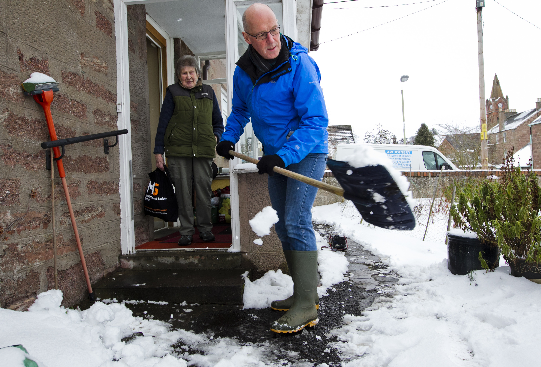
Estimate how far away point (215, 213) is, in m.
4.984
